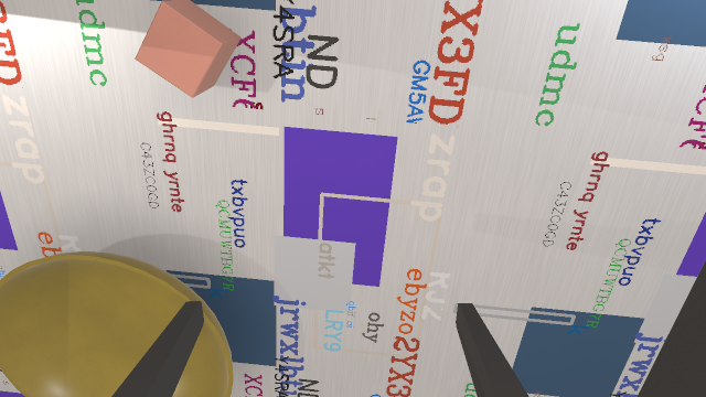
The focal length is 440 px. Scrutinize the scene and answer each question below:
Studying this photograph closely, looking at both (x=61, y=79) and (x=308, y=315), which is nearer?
(x=61, y=79)

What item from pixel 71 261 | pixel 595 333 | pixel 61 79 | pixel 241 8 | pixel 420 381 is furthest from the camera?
pixel 420 381

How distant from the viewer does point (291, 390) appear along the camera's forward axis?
339 mm

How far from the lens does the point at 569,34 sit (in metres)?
0.219

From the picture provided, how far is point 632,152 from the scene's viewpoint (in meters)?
0.242

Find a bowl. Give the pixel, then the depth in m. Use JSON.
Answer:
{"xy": [99, 326], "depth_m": 0.318}

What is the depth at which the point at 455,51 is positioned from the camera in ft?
0.740

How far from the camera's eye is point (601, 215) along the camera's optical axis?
0.851ft

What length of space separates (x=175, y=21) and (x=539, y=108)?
0.186m

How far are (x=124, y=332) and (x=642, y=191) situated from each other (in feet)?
1.157

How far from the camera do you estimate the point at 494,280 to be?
284 mm

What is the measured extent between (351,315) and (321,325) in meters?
0.023

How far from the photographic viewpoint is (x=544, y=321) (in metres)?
0.295

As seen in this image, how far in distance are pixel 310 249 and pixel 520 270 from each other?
134 mm

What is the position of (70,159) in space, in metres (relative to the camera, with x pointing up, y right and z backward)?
(0.024, -0.171, -0.266)

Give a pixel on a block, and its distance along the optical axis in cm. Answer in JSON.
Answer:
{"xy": [186, 46], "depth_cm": 20.3}

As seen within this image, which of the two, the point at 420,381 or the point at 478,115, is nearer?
the point at 478,115

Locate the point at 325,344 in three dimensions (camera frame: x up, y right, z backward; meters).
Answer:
(-0.105, -0.019, -0.317)

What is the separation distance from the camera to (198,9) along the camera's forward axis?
0.720ft
